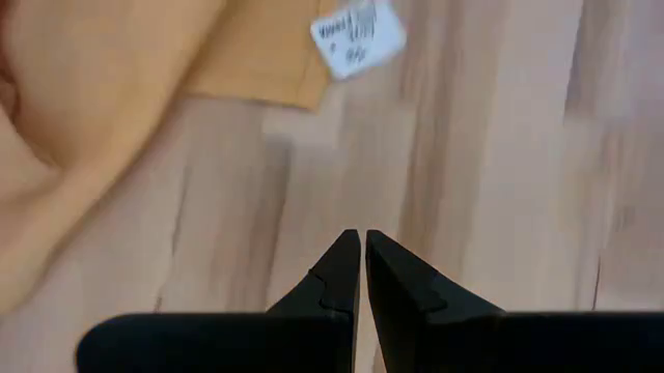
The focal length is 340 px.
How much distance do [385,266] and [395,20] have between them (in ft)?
0.535

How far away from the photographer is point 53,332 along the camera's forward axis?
190mm

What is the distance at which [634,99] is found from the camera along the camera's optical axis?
203mm

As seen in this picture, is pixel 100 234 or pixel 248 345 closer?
pixel 248 345

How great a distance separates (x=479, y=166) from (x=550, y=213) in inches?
2.13

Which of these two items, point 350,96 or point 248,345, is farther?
point 350,96

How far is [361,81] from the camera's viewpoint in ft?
0.634

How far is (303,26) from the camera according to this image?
7.44 inches

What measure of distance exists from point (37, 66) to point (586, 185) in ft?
1.019

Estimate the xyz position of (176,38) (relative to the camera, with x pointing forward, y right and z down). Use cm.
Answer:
(17.7, -8.4, -8.1)

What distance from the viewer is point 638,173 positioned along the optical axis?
0.676 feet

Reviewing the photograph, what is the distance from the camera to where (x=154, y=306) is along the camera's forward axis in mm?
193

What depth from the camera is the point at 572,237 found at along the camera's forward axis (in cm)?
20.6

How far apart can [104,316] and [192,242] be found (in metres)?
0.067

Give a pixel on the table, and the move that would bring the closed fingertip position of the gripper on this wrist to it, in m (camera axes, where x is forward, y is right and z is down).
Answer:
(498,155), offset (0.091, 0.088, -0.039)

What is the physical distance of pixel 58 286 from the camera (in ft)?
0.621

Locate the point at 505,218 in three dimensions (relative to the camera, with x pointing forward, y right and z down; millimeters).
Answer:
(203, 104, 17)

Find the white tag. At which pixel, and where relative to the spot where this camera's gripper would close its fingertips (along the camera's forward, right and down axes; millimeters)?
(360, 36), offset (82, 5, -107)

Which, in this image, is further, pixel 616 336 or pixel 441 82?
pixel 441 82
